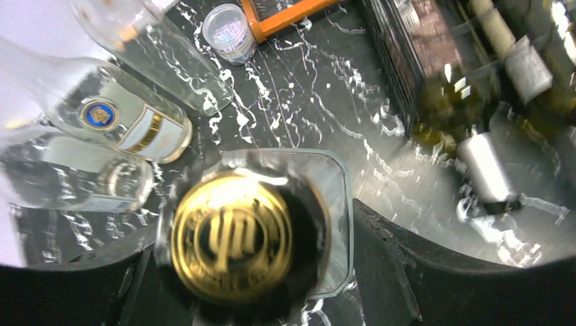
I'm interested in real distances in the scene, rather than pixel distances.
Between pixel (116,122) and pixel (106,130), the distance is 12 mm.
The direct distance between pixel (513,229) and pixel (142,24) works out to 404 mm.
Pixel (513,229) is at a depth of 280 mm.
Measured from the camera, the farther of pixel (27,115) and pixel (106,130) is pixel (27,115).
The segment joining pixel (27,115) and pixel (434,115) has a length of 655 mm.
